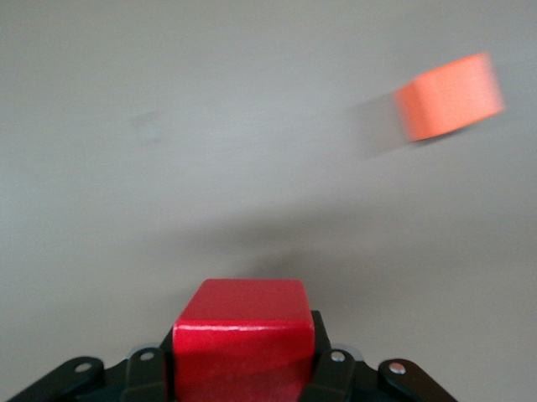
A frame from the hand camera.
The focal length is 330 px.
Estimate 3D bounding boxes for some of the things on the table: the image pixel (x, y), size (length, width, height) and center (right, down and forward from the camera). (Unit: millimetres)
- orange cube: [456, 95]; [96, 52, 44]; [166, -92, 275] mm

